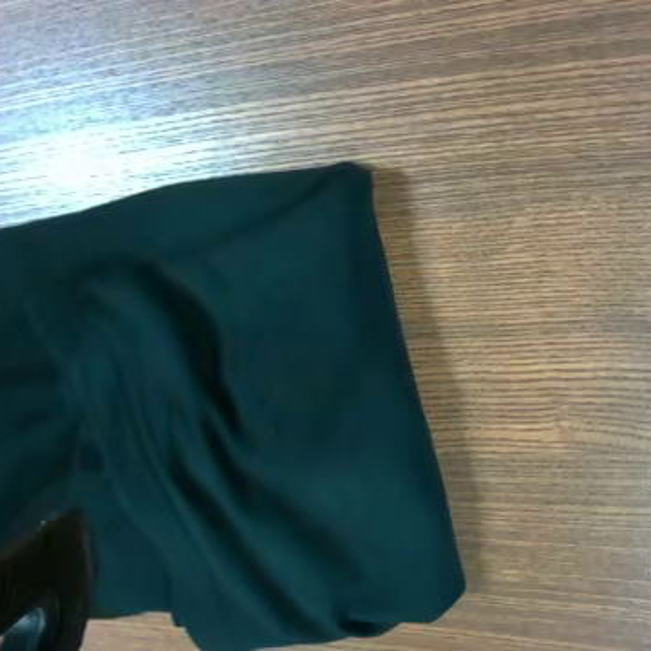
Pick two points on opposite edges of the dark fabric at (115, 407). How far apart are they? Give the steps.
True size ≈ 19.5 cm
Edge pixels: (92, 211), (140, 611)
Size in pixels = √((140 - 92)² + (611 - 211)²) = 403 px
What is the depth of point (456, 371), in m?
0.241
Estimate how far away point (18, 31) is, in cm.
25.1
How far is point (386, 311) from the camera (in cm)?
23.6
